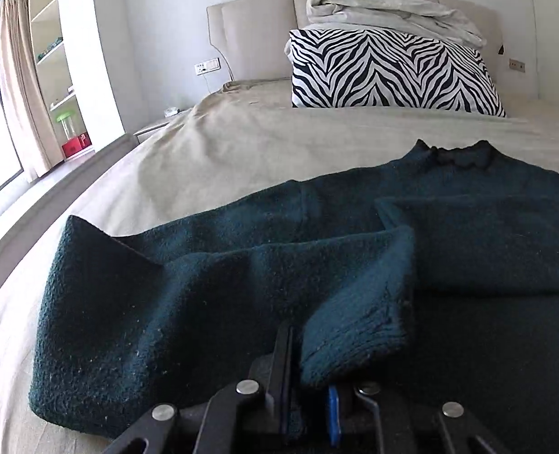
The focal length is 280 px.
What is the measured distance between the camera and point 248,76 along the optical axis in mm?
1579

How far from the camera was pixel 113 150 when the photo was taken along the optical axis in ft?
4.829

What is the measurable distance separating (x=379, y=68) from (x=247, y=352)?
71.0 centimetres

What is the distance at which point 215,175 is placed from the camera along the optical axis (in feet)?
1.110

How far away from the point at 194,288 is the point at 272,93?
0.997 metres

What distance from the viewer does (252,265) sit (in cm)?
15.9

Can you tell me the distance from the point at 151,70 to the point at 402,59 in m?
2.058

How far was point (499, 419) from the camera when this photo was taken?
0.233ft

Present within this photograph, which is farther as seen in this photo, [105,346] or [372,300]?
[105,346]

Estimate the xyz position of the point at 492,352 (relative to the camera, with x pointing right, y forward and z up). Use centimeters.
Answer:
(11.7, 10.8, -6.5)

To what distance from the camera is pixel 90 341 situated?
0.426 ft

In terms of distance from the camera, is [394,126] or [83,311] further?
[394,126]

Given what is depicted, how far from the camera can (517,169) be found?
0.231m

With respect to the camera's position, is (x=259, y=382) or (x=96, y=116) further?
(x=96, y=116)

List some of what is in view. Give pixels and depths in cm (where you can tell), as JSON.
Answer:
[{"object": "bed", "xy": [256, 148], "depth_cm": 40.5}, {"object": "headboard", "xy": [251, 35], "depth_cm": 145.6}, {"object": "pale blanket", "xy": [392, 7]}, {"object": "collar", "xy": [455, 155], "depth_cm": 26.5}, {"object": "sleeve", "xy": [228, 293], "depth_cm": 15.3}, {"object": "zebra pillow", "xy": [392, 71], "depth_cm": 58.8}]

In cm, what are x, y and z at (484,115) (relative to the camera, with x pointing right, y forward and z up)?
(48.3, 50.7, 29.4)

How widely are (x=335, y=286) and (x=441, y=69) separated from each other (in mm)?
739

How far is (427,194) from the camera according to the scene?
21.8cm
